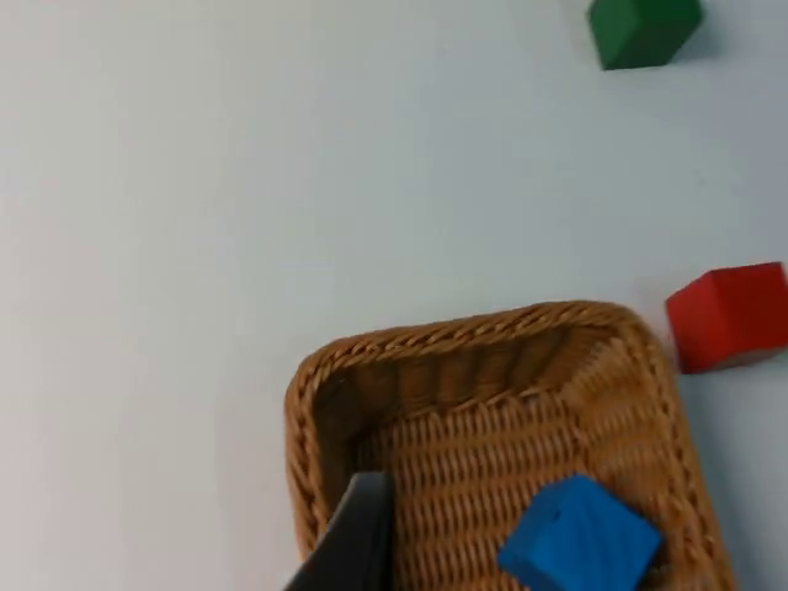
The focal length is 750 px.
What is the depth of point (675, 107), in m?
0.530
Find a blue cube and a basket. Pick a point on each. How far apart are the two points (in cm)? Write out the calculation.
Blue cube: pixel (576, 541), depth ≈ 35.5 cm
Basket: pixel (431, 339), depth ≈ 37.5 cm
Offset across the image ≈ 11.5 cm
Depth offset = 37.5 - 35.5 = 2.0 cm
Straight-line distance = sqrt(offset across the image^2 + depth offset^2) = sqrt(11.5^2 + 2.0^2) = 11.7 cm
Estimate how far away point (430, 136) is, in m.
0.492
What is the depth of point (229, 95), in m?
0.479
